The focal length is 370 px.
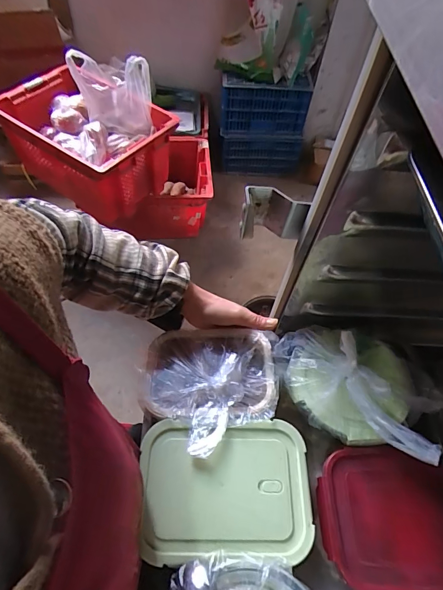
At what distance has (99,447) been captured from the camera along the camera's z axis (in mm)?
272

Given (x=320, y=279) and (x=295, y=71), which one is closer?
(x=320, y=279)

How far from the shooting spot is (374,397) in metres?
0.417

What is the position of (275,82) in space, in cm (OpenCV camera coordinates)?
(20.9, -83.0, 143.8)

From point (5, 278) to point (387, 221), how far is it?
31.7 cm

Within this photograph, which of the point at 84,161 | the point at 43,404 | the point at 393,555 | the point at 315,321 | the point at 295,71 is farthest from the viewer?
the point at 295,71

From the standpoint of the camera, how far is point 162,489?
0.407 meters

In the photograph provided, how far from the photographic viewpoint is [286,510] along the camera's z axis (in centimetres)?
39.7

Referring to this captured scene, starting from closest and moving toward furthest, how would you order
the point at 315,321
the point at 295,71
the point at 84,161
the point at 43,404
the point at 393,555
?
the point at 43,404
the point at 393,555
the point at 315,321
the point at 84,161
the point at 295,71

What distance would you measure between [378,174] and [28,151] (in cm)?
144.4

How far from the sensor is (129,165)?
1.222 meters

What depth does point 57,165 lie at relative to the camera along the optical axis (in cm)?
135.3

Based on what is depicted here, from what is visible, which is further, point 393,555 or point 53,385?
point 393,555

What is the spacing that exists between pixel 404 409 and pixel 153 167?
118.8 cm

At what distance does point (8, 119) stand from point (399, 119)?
1.512 m

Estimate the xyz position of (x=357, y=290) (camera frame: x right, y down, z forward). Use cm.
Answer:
(16.5, -0.6, 44.6)

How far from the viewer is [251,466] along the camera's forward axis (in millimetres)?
417

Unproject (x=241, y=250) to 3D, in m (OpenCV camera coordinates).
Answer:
(0.089, -0.200, 1.652)

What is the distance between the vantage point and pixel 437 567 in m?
0.363

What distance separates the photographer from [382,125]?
265 mm

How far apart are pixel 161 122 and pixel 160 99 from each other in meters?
0.627

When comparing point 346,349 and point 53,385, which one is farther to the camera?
point 346,349

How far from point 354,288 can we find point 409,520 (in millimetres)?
255
